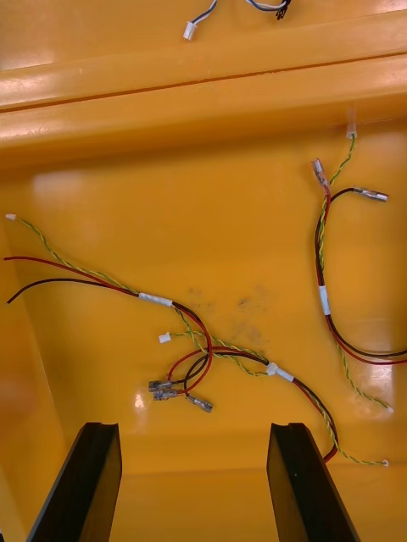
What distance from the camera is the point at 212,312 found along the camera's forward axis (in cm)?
24.1

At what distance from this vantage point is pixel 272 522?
9.59 inches

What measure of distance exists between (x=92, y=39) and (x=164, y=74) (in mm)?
88

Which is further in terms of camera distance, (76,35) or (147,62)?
(76,35)

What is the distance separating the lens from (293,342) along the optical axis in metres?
0.246

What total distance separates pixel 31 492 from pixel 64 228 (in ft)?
0.628

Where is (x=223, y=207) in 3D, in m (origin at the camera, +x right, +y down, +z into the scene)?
(0.018, -0.042, 0.220)

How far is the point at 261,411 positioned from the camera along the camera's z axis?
0.864 feet

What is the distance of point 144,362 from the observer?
0.256 m

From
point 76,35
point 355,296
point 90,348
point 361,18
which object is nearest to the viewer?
point 361,18

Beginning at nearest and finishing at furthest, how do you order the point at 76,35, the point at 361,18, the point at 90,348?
the point at 361,18 → the point at 76,35 → the point at 90,348

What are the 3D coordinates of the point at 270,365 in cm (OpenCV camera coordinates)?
(5.4, 6.9, 24.4)

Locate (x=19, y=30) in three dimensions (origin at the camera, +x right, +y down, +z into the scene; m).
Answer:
(-0.104, -0.142, 0.196)

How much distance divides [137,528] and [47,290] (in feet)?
0.632

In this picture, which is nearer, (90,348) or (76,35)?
(76,35)

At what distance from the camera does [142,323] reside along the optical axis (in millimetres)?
246

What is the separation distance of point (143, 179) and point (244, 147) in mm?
67

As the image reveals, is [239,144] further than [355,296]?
No

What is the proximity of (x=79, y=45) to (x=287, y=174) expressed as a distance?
14.8 cm

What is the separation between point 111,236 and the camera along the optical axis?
0.751 ft

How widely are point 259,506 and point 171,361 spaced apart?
13.2 cm

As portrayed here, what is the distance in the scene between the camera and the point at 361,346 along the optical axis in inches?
9.63

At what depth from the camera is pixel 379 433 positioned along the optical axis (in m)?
0.266
